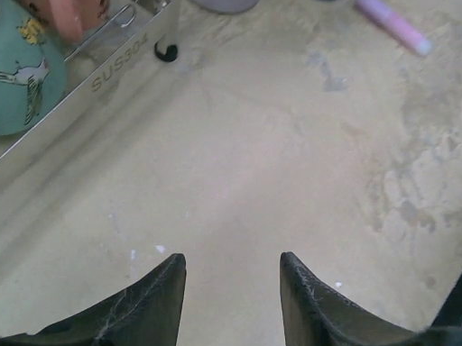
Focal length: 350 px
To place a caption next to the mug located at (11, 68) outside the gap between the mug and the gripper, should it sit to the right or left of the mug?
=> left
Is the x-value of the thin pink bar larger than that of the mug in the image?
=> yes
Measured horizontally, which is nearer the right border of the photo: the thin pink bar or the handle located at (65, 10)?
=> the thin pink bar
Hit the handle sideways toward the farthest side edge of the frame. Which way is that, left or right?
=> right
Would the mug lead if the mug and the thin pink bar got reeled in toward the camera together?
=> yes
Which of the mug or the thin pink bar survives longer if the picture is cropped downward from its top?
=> the mug
